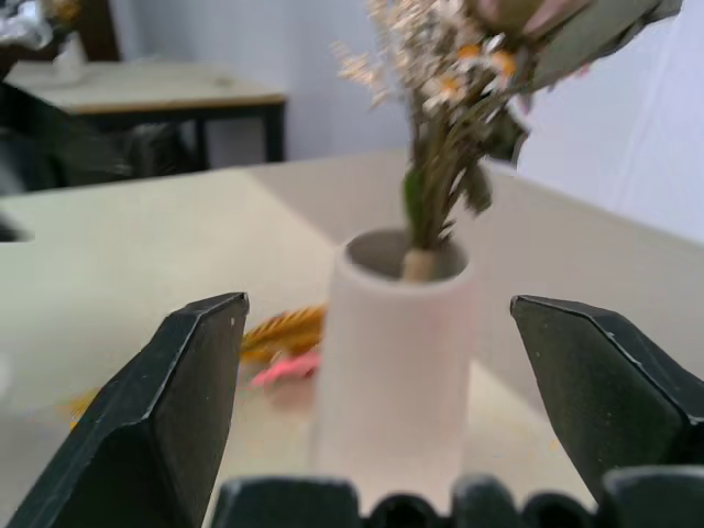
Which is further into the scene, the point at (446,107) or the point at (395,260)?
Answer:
point at (395,260)
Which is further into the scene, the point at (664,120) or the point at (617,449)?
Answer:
point at (664,120)
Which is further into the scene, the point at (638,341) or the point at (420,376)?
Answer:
point at (420,376)
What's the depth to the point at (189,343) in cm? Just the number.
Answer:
6.9
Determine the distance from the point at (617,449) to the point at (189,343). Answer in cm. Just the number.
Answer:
7.0
